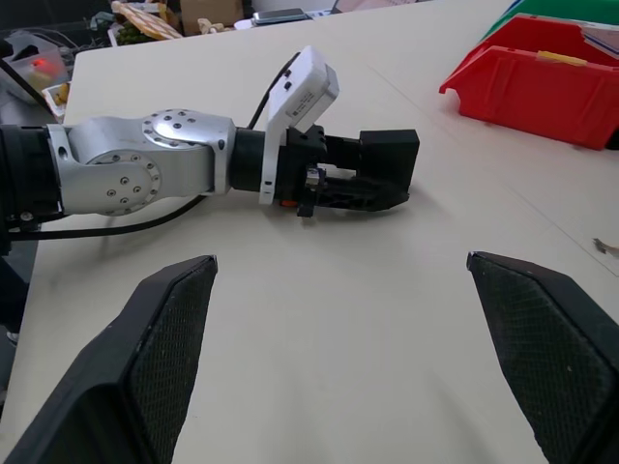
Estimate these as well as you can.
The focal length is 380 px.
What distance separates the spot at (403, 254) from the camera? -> About 287 mm from the camera.
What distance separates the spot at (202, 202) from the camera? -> About 327 mm from the camera.
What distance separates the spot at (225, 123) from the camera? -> About 282 mm from the camera.
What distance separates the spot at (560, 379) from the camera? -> About 67 mm from the camera.
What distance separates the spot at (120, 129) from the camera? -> About 255 mm from the camera.
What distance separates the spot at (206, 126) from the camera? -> About 277 mm from the camera.
